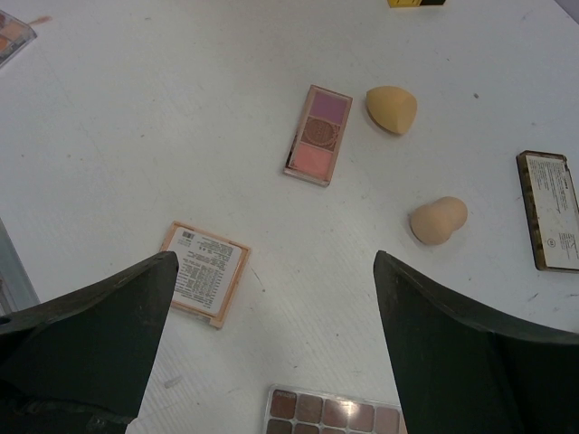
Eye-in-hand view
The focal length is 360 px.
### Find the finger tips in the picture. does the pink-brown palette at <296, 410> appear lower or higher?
In the picture, the pink-brown palette at <296, 410> appears lower than the finger tips.

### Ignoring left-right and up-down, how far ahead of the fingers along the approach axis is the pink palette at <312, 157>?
The pink palette at <312, 157>: 185 mm.

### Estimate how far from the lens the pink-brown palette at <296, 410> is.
Depth: 272 mm.

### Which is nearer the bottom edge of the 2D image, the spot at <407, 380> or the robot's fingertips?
The spot at <407, 380> is closer to the bottom edge than the robot's fingertips.

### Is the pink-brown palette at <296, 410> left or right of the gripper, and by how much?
It comes to 11 mm to the right.

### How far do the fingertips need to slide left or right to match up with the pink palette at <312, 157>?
27 mm to the right, approximately.

